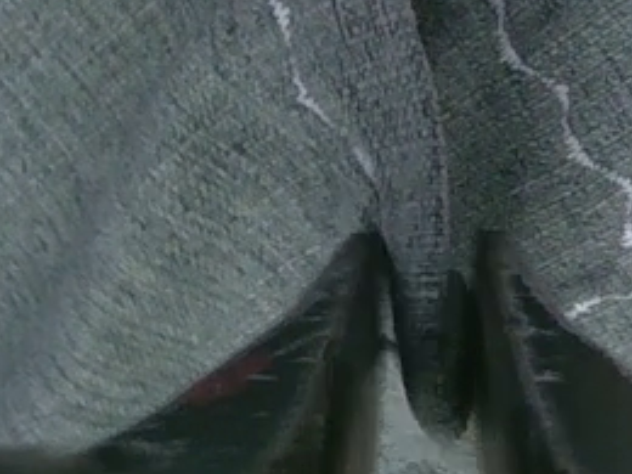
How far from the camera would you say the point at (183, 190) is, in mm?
About 180 mm.

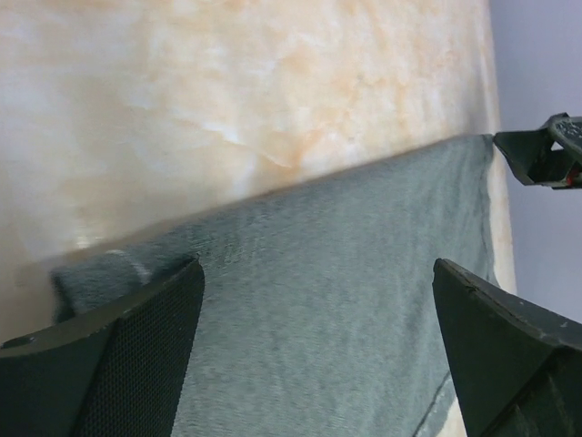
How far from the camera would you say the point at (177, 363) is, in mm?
About 123 mm.

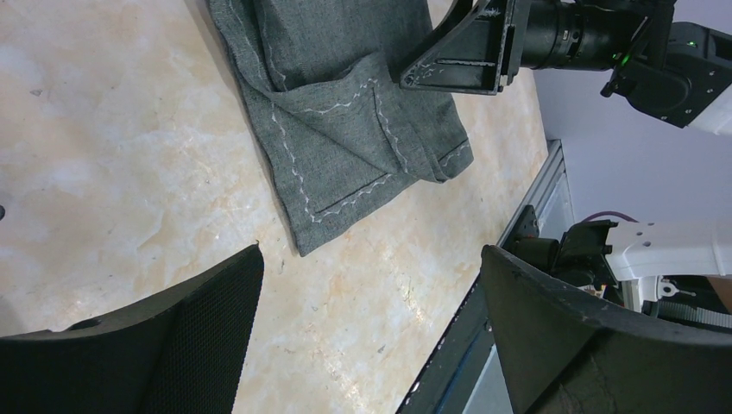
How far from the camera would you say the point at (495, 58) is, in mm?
About 303 mm.

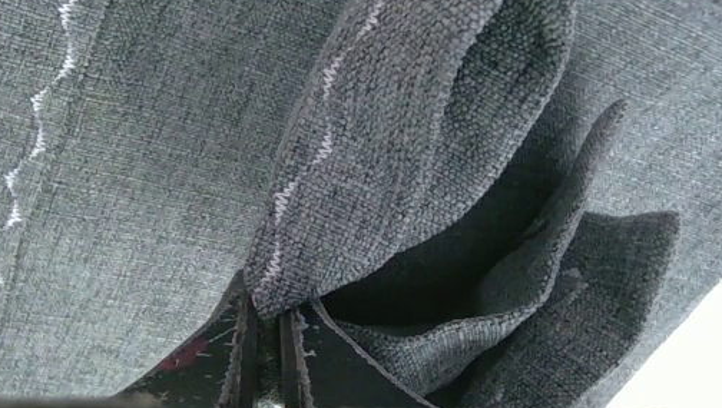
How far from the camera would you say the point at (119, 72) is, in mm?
About 139 mm.

